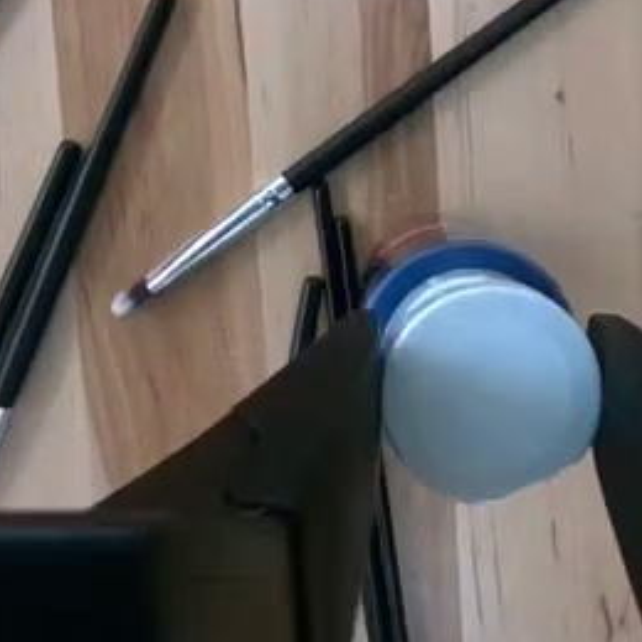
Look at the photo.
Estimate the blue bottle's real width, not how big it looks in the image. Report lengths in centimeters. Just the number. 2.4
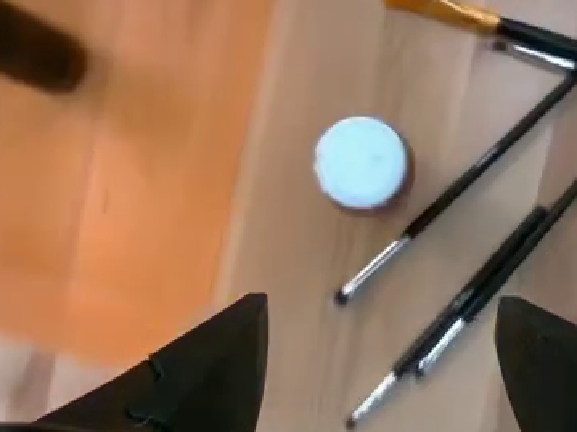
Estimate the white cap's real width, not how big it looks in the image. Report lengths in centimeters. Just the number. 2.8
